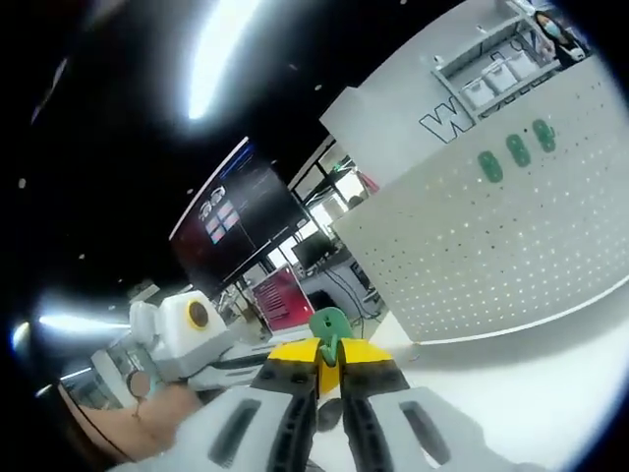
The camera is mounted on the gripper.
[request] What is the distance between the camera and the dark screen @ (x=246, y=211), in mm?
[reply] 624 millimetres
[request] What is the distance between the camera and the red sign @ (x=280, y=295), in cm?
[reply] 75.9 centimetres
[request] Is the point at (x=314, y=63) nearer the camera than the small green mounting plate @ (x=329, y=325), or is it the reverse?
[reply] the small green mounting plate @ (x=329, y=325)
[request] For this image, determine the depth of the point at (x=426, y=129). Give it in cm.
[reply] 214.5 centimetres
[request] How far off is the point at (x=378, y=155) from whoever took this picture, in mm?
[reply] 2608 millimetres
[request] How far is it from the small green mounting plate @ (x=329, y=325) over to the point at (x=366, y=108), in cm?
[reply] 298.7 centimetres
